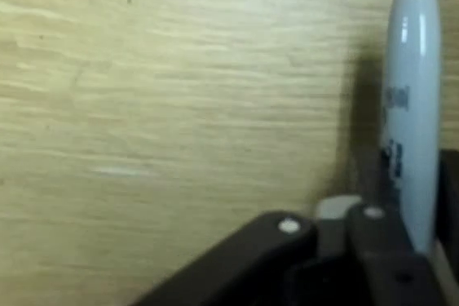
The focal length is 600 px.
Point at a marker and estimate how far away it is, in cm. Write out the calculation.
Location: (412, 47)
Edge pixels: (382, 120), (439, 122)
Size in the image = √((439 − 382)² + (122 − 120)²) = 57 px
Physical size ≈ 1.5 cm
Depth = focal length × physical size / size in the image = 600 × 1.5 / 57 = 15.8 cm
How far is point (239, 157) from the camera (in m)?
0.21
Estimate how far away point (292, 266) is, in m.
0.12
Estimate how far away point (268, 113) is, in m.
0.21
